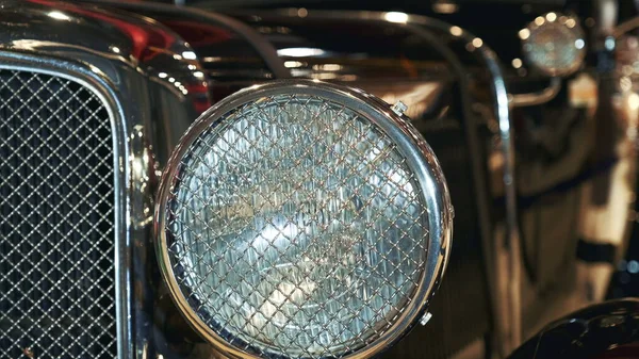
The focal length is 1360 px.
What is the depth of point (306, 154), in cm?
189.3
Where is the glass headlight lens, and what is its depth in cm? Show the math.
Location: (554, 44)
Edge pixels: (528, 26), (582, 62)
Size in the image = sqrt((582 - 528)^2 + (62 - 26)^2) = 65 px
Physical size: about 12.8 cm
Distance = focal length * physical size / size in the image = 1360 * 12.8 / 65 = 267.8 cm
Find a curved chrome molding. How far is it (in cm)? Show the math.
Location: (507, 150)
Edge pixels: (414, 16), (520, 342)
Size in the image = sqrt((520 - 414)^2 + (342 - 16)^2) = 343 px
Physical size: about 65.6 cm
Distance = focal length * physical size / size in the image = 1360 * 65.6 / 343 = 260.1 cm
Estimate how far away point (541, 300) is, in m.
2.678
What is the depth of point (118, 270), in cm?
202.3
